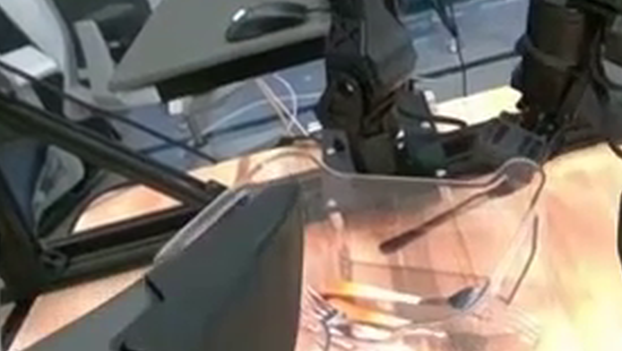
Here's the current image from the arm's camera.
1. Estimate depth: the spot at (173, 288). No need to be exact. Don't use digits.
Eight centimetres.
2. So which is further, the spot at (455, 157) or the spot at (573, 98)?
The spot at (455, 157).
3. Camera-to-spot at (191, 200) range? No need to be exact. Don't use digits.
Seventy-four centimetres.
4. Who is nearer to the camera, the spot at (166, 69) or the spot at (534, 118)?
The spot at (534, 118).
